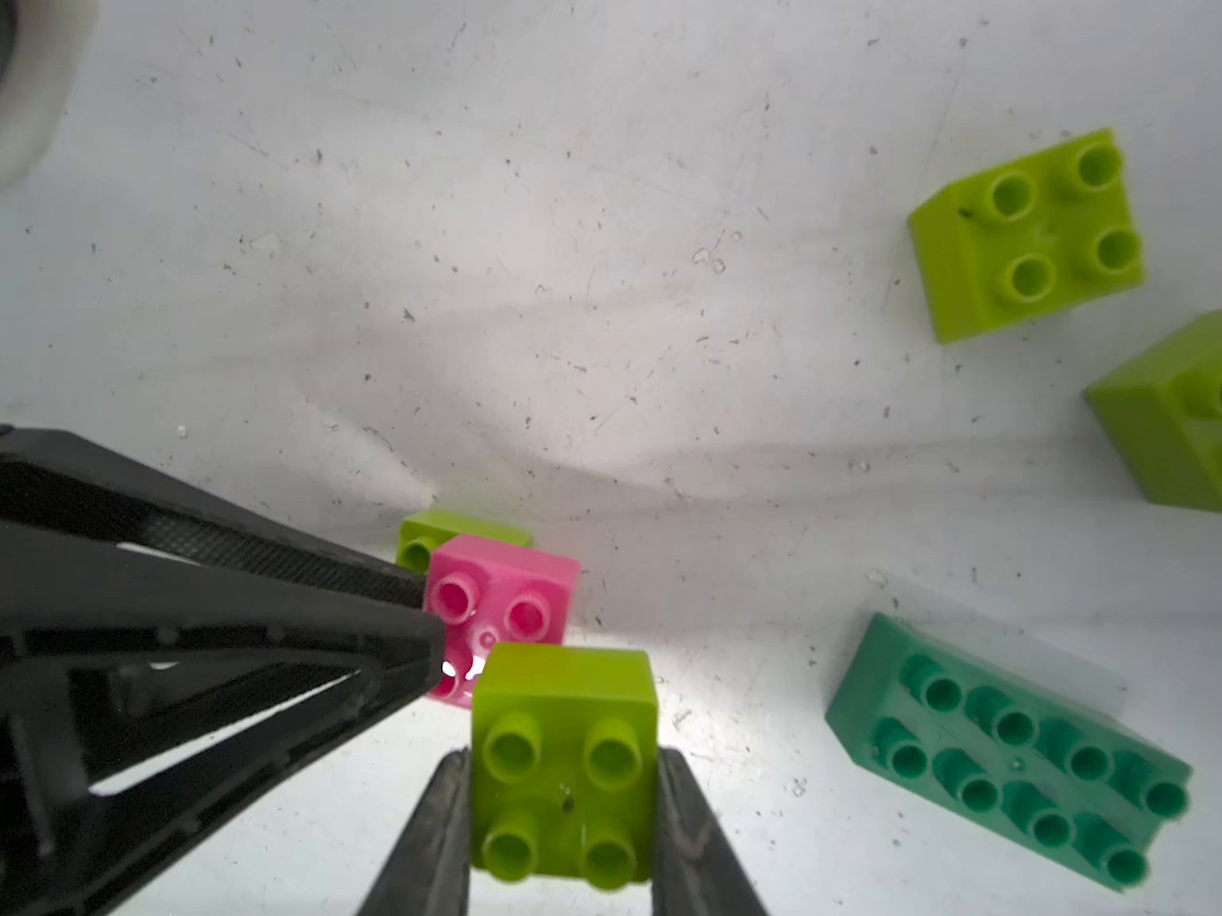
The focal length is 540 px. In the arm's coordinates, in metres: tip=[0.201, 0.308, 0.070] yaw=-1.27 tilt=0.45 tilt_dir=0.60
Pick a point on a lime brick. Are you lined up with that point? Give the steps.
Lime brick: at (566, 706)
Going straight down, the gripper lands at: (571, 780)
Gap right in the image ≈ 0.000 m
Gap up in the image ≈ 0.016 m
Image right, in the arm's axes = (cos(yaw), sin(yaw)) = (cos(-1.27), sin(-1.27)) = (0.296, -0.955)
Image up, in the arm's axes = (-sin(yaw), cos(yaw)) = (0.955, 0.296)
Move = gap right × image right + gap up × image up = 0.000 × (0.296, -0.955) + 0.016 × (0.955, 0.296) = (0.015, 0.005) m
Goal = tip + move = (0.201, 0.308) + (0.015, 0.005) = (0.216, 0.313) m
Length of the move = √(0.015² + 0.005²) = 0.016 m
Lined up (within 0.02 m)? 0.016 < 0.02, so yes
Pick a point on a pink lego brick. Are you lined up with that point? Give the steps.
Pink lego brick: at (497, 587)
Going straight down, the gripper lands at: (571, 780)
Gap right in the image ≈ -0.019 m
Gap up in the image ≈ 0.028 m
Image right, in the arm's axes = (cos(yaw), sin(yaw)) = (cos(-1.27), sin(-1.27)) = (0.296, -0.955)
Image up, in the arm's axes = (-sin(yaw), cos(yaw)) = (0.955, 0.296)
Move = gap right × image right + gap up × image up = -0.019 × (0.296, -0.955) + 0.028 × (0.955, 0.296) = (0.021, 0.026) m
Goal = tip + move = (0.201, 0.308) + (0.021, 0.026) = (0.222, 0.334) m
Length of the move = √(0.021² + 0.026²) = 0.033 m
Lined up (within 0.02 m)? 0.033 ≥ 0.02, so no
